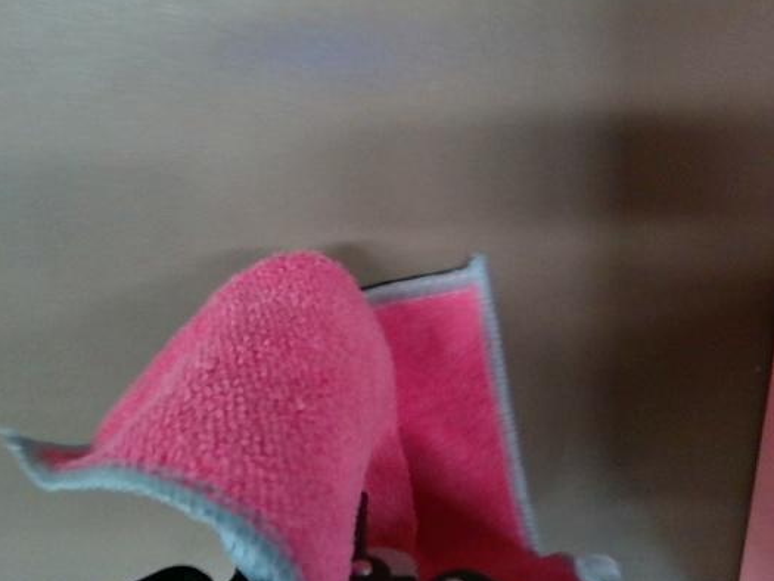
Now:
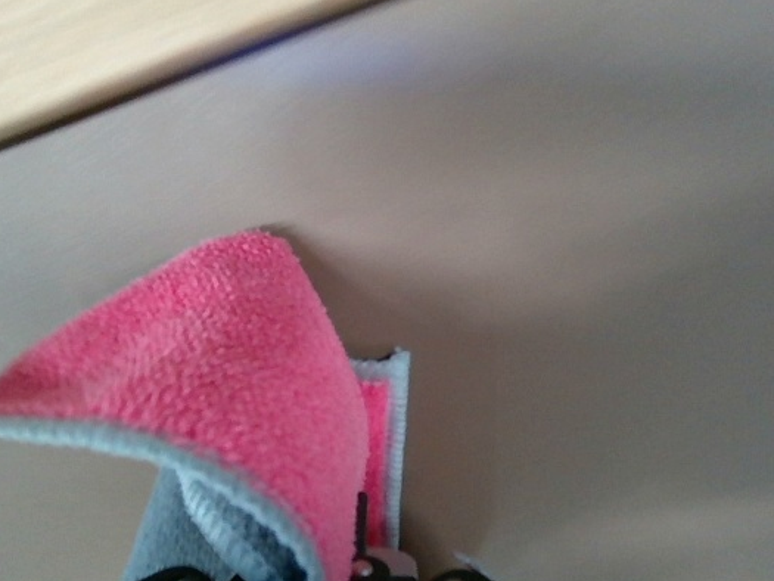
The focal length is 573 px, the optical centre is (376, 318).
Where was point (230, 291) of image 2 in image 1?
moved
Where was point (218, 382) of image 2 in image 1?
moved
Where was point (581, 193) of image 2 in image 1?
out of view
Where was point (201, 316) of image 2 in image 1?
moved
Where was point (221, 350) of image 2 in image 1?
moved
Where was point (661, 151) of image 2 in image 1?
[51, 131]
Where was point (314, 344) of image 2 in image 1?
moved
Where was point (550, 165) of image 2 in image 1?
out of view
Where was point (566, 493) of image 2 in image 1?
[22, 413]
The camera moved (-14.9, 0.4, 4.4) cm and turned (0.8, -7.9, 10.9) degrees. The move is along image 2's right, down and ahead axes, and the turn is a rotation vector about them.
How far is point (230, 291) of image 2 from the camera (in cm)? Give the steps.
Same point in image 1: it moved, so can't triangulate
Estimated depth ≈ 12.9 cm
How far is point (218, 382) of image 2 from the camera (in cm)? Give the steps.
Same point in image 1: it moved, so can't triangulate
Estimated depth ≈ 10.9 cm
